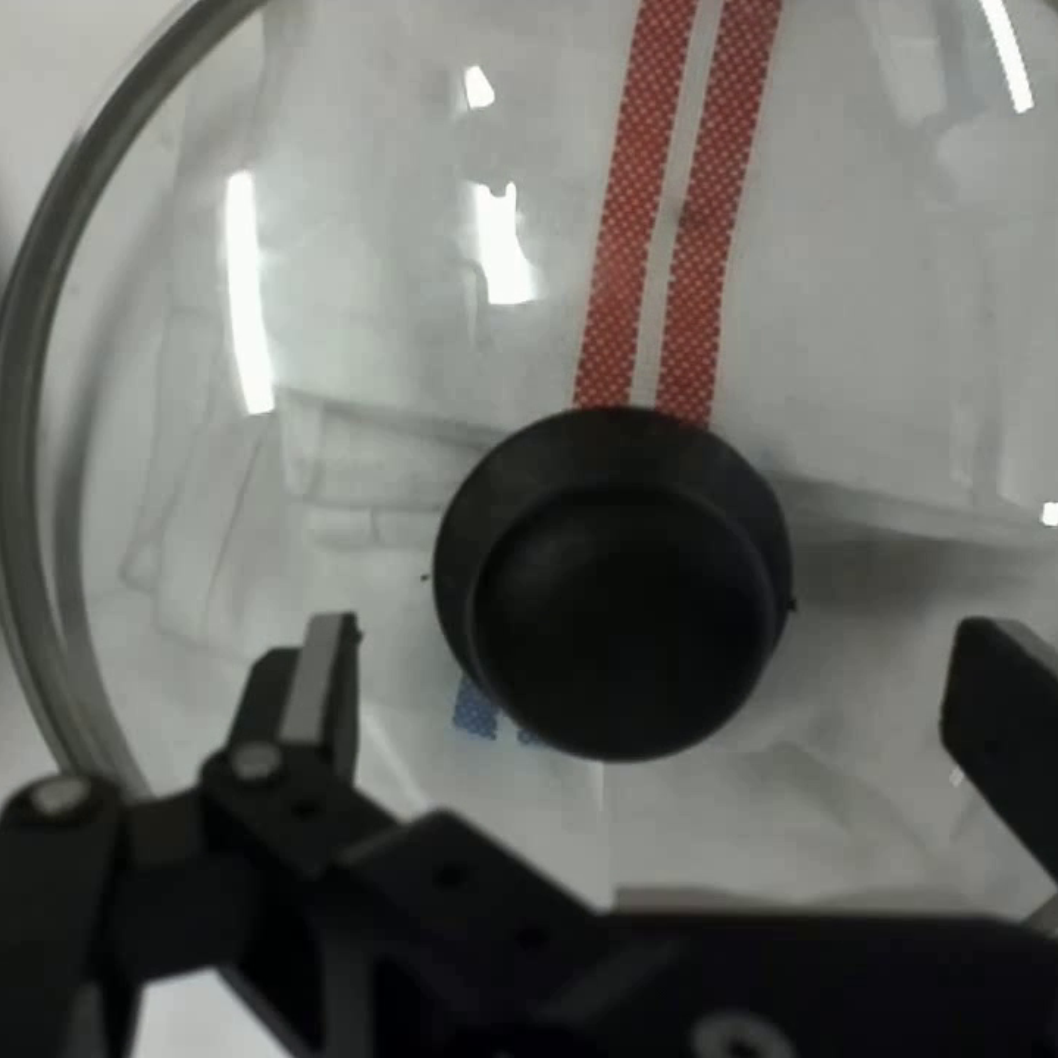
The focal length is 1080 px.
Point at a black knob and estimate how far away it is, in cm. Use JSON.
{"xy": [628, 634], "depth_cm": 18.4}
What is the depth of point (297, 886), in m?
0.10
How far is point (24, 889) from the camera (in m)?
0.09
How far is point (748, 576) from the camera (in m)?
0.18
